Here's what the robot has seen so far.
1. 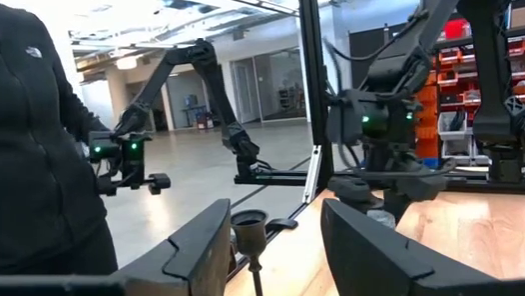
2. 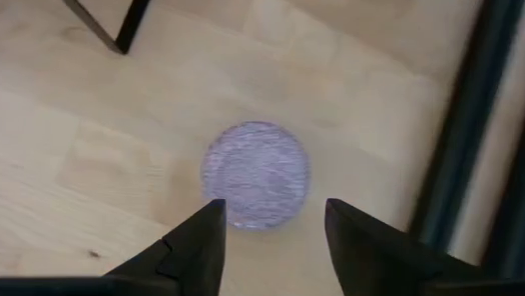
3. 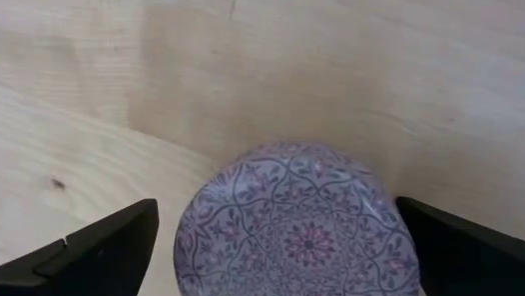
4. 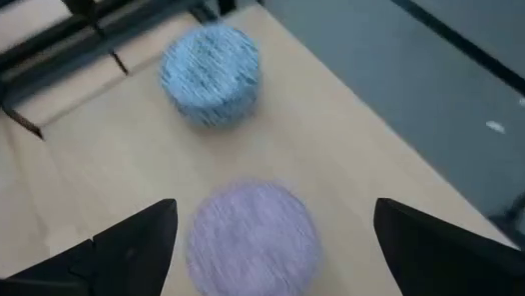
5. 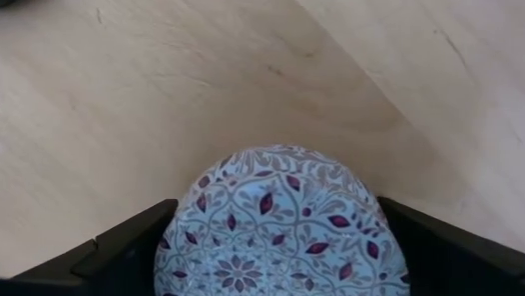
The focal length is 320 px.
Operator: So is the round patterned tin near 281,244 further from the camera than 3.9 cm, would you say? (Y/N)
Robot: Y.
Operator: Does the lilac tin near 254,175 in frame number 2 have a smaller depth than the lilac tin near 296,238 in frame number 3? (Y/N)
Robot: N.
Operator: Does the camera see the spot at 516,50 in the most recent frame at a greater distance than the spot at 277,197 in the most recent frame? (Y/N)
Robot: Y.
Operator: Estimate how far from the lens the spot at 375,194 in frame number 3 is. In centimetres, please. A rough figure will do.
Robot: 8
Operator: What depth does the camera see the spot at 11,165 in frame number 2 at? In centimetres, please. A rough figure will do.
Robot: 21
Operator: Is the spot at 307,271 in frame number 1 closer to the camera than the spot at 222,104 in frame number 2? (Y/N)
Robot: N.
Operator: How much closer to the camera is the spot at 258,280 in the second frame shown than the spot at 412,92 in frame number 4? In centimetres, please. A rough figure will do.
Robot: 112
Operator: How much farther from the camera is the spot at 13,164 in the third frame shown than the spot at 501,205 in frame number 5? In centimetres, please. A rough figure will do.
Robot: 3
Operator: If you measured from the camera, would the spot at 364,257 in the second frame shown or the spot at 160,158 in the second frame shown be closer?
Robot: spot at 364,257 in the second frame shown
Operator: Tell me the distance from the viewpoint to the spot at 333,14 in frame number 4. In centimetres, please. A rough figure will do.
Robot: 155
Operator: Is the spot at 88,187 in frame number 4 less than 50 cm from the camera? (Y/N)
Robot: Y.
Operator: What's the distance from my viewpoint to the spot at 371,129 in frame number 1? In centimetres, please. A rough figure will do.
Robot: 45
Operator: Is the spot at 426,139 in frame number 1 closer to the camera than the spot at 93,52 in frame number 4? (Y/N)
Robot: N.
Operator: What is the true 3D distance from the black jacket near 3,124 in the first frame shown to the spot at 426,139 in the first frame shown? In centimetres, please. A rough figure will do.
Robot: 248
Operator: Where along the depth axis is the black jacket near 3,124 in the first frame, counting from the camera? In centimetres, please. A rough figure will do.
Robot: 43
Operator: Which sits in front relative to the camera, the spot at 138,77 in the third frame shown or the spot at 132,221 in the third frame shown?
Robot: spot at 132,221 in the third frame shown
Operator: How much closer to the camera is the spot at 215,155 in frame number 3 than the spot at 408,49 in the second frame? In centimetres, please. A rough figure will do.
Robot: 12
